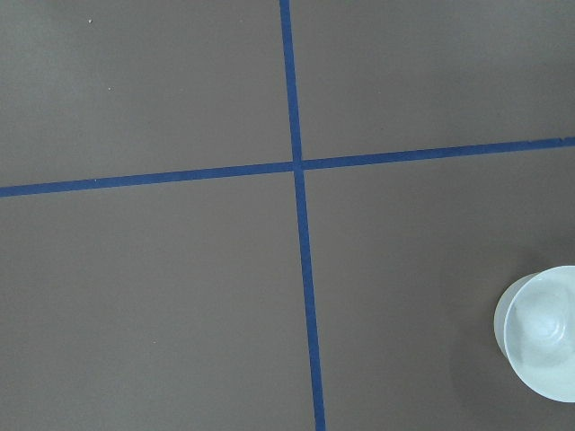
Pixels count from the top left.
[INFO] point (347, 25) depth value: 0.42 metres
[INFO] point (254, 401) range from camera: 0.40 metres
[INFO] point (162, 154) to point (347, 25) dist: 0.22 metres
[INFO] depth of point (468, 30): 0.42 metres
[INFO] depth at point (19, 300): 0.41 metres
